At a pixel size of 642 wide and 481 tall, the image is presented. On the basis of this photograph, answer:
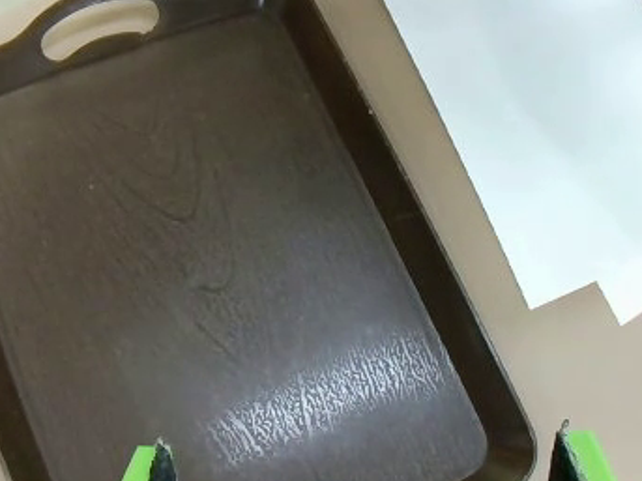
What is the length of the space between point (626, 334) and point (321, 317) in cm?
21.7

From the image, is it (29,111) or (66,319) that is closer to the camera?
(66,319)

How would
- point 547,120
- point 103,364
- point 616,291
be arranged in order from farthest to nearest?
point 547,120
point 616,291
point 103,364

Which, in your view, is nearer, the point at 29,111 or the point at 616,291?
the point at 29,111

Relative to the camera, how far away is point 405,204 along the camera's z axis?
420mm

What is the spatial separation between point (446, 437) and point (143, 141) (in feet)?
0.87

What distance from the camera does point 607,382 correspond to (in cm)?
42.7

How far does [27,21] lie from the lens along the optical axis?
439 mm

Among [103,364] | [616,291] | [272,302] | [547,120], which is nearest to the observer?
[103,364]

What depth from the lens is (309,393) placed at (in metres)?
0.39

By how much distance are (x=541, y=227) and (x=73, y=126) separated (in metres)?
0.32

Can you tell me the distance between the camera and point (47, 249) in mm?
395

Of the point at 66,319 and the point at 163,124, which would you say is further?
the point at 163,124

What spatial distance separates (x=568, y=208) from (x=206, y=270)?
0.26 m

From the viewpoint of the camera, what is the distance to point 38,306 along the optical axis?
1.261ft

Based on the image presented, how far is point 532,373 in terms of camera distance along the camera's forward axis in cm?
42.1

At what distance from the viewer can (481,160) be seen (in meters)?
0.46

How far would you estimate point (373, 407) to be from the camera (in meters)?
0.40

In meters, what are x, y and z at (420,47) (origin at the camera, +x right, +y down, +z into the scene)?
(0.073, -0.143, 0.484)

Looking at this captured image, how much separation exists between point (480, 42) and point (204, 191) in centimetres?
24.1

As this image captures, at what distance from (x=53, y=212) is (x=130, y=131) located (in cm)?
7.2

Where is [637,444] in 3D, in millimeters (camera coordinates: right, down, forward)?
(217, 141, 416)

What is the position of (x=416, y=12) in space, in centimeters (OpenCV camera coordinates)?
(7.2, -17.4, 49.4)
